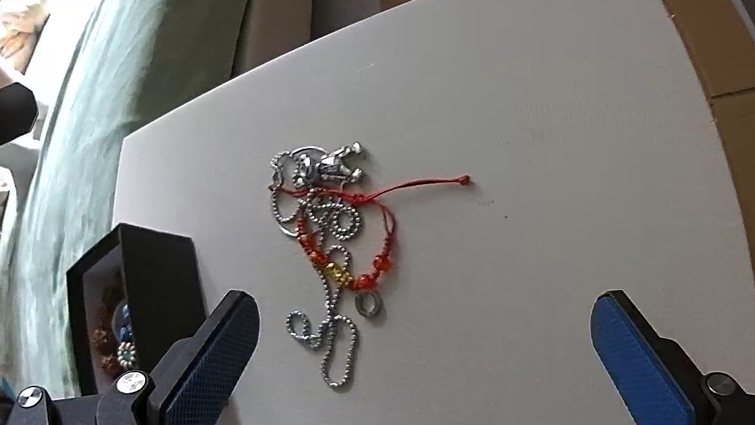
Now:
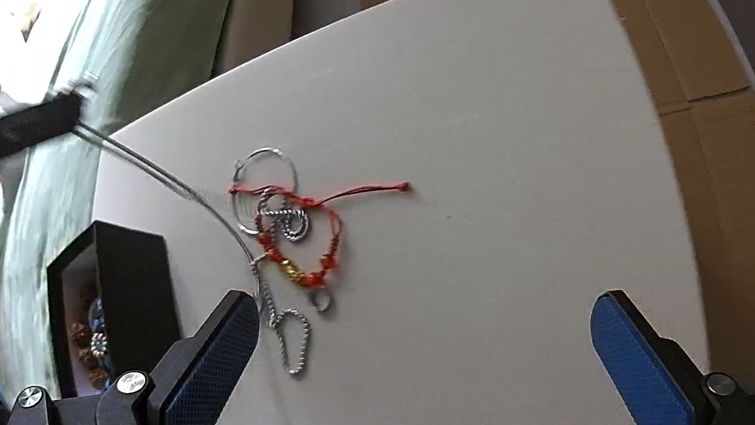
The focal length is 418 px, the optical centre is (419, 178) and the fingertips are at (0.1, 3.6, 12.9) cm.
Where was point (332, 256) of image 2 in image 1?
[386, 257]
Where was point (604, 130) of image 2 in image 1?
[658, 128]
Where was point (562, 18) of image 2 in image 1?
[610, 14]
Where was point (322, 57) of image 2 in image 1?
[360, 53]
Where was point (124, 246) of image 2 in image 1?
[150, 249]
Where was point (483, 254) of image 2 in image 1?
[543, 252]
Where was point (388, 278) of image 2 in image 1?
[444, 278]
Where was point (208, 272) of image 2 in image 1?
[241, 275]
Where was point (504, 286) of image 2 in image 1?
[563, 285]
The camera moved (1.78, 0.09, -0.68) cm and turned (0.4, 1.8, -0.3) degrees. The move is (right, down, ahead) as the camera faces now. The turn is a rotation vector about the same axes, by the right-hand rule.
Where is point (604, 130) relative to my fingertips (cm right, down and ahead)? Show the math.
Match in image 1: (658, 128)
Lens distortion: too large to triangulate
Depth by eye ≈ 16.2 cm
Right of the camera ≈ 7.7 cm
Down from the camera ≈ -2.0 cm
From the fingertips = (right, down, depth) − fingertips = (7.7, -2.0, 16.2) − (0.1, 3.6, 12.9) = (7.6, -5.6, 3.3) cm
Would the fingertips close on that exact spot? no
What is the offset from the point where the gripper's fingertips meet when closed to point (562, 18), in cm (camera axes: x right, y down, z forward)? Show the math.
Match in image 1: (610, 14)
Lens distortion: too large to triangulate
Depth by eye ≈ 18.2 cm
Right of the camera ≈ 6.8 cm
Down from the camera ≈ -7.7 cm
From the fingertips = (right, down, depth) − fingertips = (6.8, -7.7, 18.2) − (0.1, 3.6, 12.9) = (6.7, -11.3, 5.3) cm
Would the fingertips close on that exact spot? no
